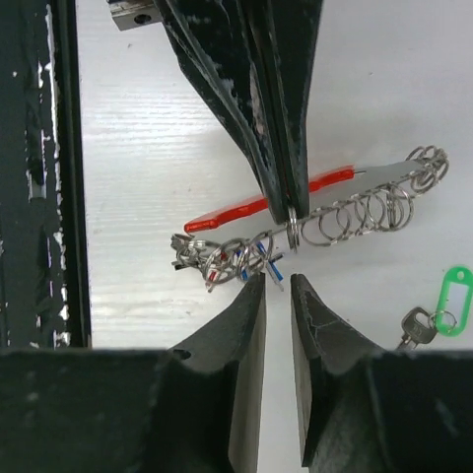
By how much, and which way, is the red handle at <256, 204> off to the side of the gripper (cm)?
Left 1.6 centimeters
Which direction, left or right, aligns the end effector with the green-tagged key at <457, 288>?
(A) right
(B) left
(A)
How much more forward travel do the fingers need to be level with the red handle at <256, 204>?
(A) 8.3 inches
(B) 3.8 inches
(B)
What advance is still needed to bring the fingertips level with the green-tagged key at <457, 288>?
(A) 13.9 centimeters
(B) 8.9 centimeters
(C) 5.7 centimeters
(C)
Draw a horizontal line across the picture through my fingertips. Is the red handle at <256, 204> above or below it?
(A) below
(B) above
(B)
